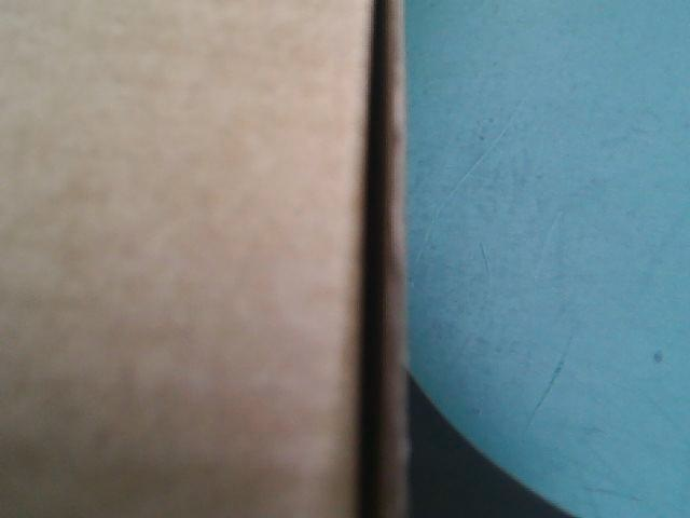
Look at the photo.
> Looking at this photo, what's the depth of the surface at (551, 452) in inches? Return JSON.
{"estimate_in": 7.9}
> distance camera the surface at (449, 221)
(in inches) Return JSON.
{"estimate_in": 8.9}
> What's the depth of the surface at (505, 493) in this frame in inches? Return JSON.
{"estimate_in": 2.6}
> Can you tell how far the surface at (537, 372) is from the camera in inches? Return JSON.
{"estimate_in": 8.1}
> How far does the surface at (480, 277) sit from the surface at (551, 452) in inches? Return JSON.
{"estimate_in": 2.7}
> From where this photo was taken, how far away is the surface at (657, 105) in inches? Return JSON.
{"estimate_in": 8.9}
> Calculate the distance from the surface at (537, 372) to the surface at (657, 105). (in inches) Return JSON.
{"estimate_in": 4.9}
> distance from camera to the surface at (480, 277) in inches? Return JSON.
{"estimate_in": 8.6}
